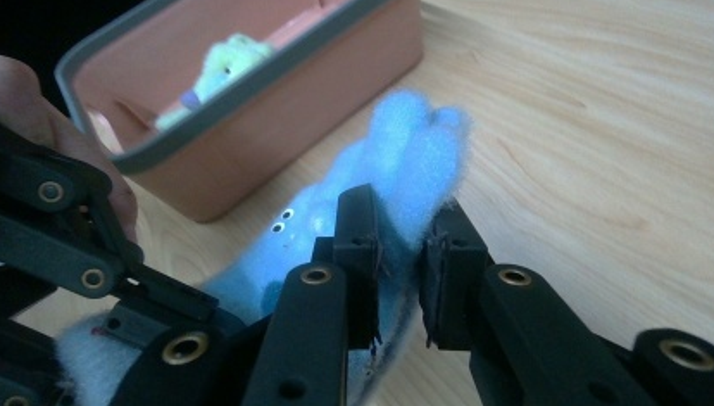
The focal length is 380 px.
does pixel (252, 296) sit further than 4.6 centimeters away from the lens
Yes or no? yes
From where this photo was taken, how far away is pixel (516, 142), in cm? 25.0
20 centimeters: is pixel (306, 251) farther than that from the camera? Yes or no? no
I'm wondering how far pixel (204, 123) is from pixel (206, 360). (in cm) 19.5
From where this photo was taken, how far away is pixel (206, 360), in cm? 5.3
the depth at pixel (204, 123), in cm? 22.2
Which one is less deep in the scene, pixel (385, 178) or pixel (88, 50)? pixel (385, 178)
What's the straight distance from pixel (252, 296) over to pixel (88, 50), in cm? 33.4
